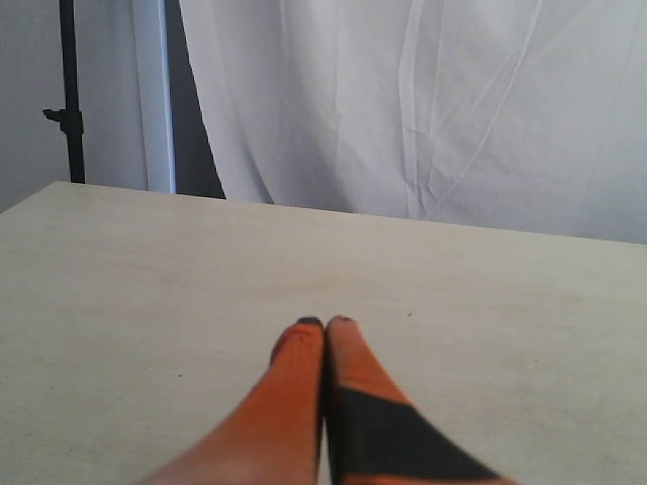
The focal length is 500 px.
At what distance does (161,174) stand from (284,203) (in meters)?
0.43

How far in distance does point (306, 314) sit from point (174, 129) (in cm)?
80.4

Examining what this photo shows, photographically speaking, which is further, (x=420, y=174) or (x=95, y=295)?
(x=420, y=174)

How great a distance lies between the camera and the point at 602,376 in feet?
1.42

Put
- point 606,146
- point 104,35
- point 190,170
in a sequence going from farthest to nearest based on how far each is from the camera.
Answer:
point 190,170 → point 104,35 → point 606,146

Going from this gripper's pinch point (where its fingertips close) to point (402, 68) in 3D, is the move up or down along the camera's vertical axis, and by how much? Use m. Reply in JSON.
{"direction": "up", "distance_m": 0.262}

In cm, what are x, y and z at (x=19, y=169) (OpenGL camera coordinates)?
(-51.6, 8.6, -85.6)

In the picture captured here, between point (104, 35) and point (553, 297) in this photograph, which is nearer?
point (553, 297)

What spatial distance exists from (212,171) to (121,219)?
0.27m

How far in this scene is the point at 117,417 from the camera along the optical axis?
35.2 centimetres

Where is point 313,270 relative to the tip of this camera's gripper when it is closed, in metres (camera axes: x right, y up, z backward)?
(-0.011, -0.024, -0.436)

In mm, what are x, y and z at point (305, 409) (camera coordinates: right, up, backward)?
(-3, -29, -77)

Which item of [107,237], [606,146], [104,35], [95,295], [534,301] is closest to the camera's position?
[95,295]

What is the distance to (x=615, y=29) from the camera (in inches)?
28.08

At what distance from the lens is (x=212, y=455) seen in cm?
6.4

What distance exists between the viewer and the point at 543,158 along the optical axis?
0.81 meters

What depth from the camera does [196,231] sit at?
620 mm

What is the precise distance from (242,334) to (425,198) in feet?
1.63

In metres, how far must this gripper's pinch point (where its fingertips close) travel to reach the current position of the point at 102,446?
0.28

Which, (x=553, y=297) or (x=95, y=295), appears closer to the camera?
(x=95, y=295)

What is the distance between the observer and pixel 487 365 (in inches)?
17.01

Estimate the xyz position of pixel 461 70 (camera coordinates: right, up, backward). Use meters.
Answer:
(0.209, 0.225, -0.753)

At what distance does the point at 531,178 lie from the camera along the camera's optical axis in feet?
2.70

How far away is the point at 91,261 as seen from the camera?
53.9 centimetres

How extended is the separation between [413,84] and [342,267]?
351 millimetres

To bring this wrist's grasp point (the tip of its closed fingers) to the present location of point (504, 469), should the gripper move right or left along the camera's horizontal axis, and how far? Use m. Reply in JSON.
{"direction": "right", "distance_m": 0.120}

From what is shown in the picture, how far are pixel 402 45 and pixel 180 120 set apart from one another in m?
0.59
